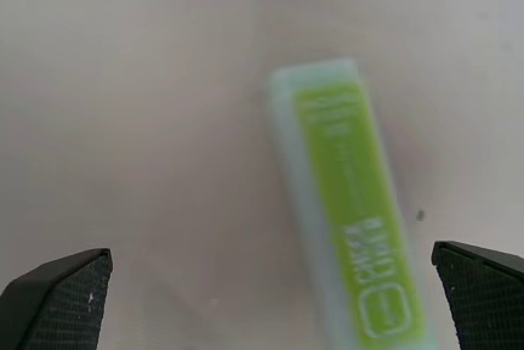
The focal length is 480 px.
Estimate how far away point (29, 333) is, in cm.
6.4
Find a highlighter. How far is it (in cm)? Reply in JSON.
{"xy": [356, 259], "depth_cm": 11.5}
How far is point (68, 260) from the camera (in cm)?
8.8
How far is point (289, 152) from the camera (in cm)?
12.2
